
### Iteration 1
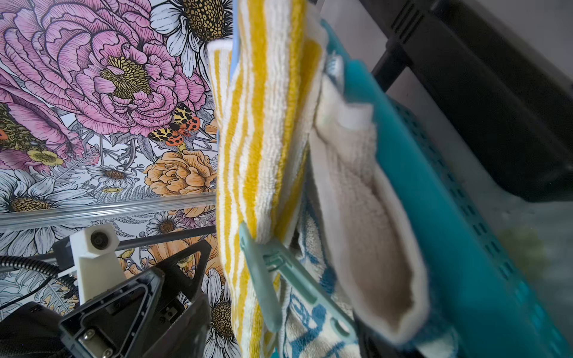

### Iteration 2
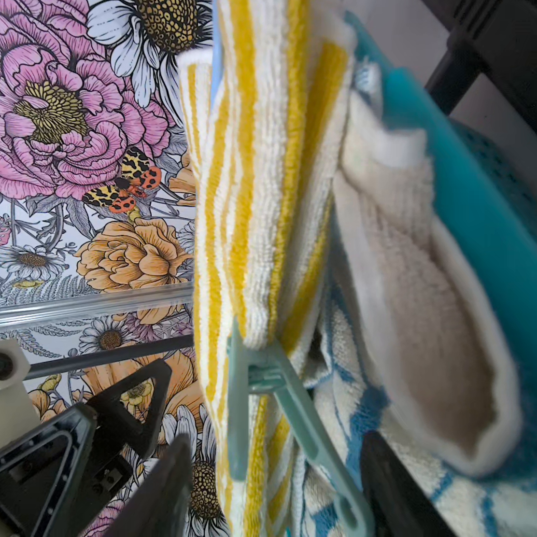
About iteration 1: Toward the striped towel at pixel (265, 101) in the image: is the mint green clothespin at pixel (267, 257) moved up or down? up
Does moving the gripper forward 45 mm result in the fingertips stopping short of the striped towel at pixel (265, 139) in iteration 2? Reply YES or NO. NO
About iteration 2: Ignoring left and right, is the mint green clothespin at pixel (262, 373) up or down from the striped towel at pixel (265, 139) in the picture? down
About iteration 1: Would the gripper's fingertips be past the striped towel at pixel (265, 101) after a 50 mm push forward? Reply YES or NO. YES
